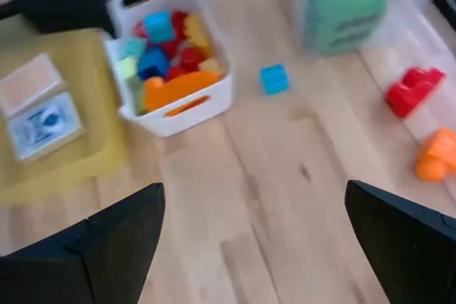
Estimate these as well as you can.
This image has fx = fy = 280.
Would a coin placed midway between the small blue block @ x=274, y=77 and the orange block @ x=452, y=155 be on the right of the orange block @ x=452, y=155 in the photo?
no
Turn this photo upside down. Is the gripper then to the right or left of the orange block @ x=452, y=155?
right
